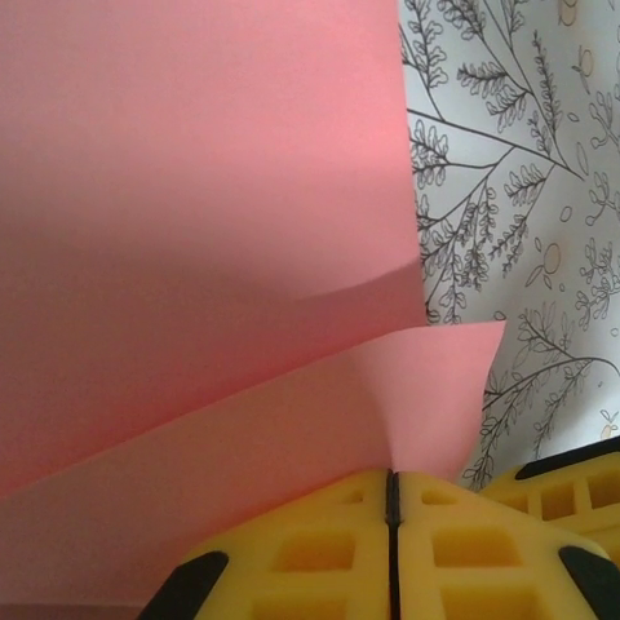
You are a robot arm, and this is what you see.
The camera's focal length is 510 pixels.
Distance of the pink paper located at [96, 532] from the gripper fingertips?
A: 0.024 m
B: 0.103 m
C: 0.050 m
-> C
